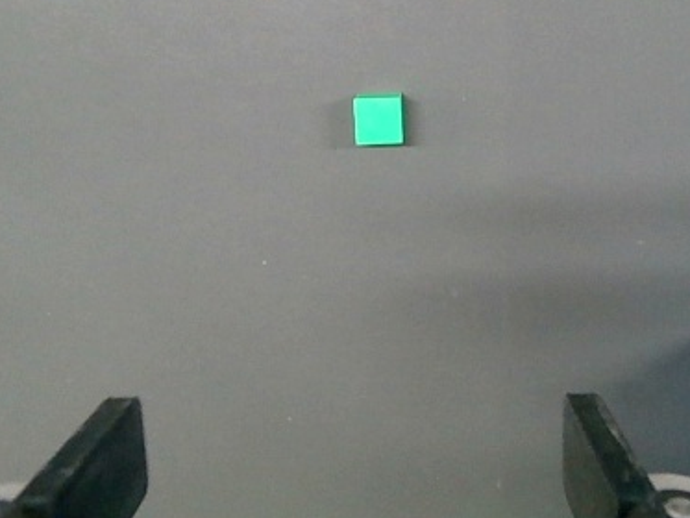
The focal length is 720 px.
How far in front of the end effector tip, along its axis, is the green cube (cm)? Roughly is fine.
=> 40cm ahead.
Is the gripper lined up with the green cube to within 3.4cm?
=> No.
